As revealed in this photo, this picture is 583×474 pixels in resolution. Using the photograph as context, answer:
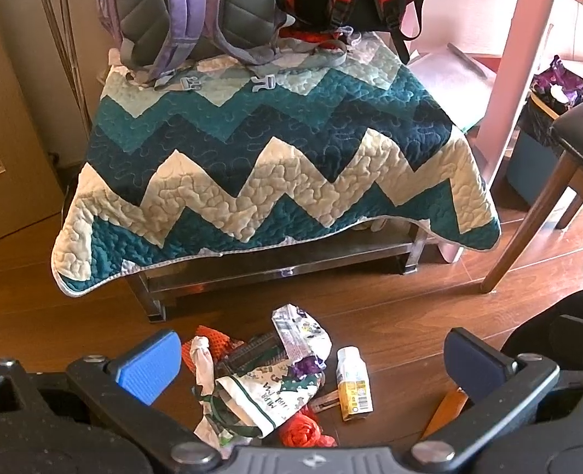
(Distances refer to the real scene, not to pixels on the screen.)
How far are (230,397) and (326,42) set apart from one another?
0.710 meters

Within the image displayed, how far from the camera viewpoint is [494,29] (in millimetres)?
990

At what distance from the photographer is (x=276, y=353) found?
72.7 centimetres

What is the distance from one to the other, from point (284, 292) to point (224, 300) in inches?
5.16

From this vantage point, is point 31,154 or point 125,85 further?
point 31,154

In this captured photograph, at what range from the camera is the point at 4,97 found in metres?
0.754

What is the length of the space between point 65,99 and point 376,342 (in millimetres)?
913

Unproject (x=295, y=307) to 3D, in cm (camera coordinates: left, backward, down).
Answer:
(-0.7, -81.5, 14.1)

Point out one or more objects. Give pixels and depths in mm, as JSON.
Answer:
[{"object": "white printed bag", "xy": [263, 398], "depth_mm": 661}, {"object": "red scrap", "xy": [307, 434], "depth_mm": 641}, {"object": "small yellow-and-white carton", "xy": [353, 382], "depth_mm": 702}, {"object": "crumpled silver wrapper", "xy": [299, 327], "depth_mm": 756}, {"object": "zigzag quilt", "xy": [274, 160], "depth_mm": 574}]

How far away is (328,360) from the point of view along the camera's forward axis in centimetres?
77.7

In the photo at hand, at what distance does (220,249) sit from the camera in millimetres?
679

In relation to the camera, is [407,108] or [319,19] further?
[319,19]

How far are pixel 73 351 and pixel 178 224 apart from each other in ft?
1.464

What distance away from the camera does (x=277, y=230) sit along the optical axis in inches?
26.27

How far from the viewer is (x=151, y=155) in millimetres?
582

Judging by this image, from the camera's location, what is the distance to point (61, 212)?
1.042 meters

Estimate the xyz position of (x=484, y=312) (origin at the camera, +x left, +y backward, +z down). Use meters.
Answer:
(-0.428, -0.832, 0.170)

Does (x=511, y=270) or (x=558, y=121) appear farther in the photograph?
(x=511, y=270)
